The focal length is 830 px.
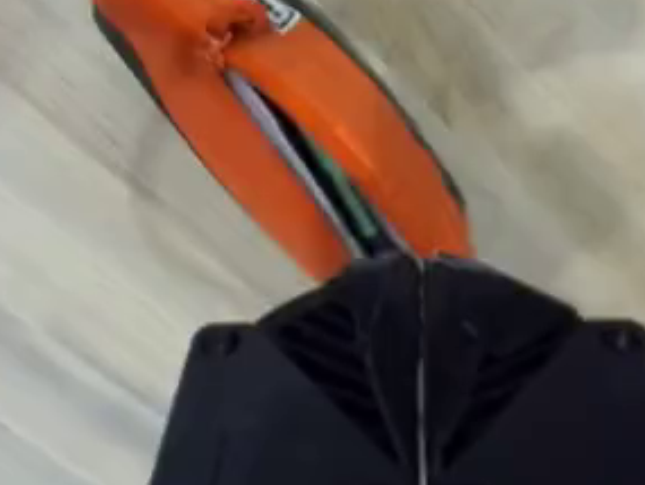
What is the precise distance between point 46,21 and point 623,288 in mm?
339

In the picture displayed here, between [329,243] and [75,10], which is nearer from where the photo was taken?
[329,243]

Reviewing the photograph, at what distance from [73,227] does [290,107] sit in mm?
168

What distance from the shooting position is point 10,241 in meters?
0.444

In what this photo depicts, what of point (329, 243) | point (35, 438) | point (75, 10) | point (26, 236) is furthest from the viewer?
point (35, 438)

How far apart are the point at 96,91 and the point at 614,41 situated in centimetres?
26.9

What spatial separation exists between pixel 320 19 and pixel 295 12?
0.073ft

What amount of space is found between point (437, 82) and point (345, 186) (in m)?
0.118

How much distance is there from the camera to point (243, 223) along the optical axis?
447 millimetres

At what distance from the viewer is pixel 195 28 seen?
0.323 meters

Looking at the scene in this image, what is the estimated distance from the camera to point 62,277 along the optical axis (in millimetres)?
451

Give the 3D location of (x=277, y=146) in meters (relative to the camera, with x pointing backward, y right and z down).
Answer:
(-0.344, -0.018, -0.040)

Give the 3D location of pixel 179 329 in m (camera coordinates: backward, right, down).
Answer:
(-0.462, -0.076, 0.047)

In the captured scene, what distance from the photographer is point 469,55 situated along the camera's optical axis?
426 mm

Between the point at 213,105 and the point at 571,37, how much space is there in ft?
0.644

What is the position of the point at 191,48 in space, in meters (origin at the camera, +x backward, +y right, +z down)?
(-0.338, -0.052, -0.078)

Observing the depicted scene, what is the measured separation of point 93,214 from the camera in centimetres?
44.2

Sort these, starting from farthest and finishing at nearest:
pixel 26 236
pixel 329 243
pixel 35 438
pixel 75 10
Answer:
pixel 35 438
pixel 26 236
pixel 75 10
pixel 329 243

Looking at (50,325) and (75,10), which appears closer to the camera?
(75,10)

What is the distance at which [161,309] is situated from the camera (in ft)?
1.503

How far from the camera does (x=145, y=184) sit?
0.439 meters

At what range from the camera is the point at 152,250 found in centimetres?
44.9

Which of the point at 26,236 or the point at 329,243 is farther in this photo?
the point at 26,236
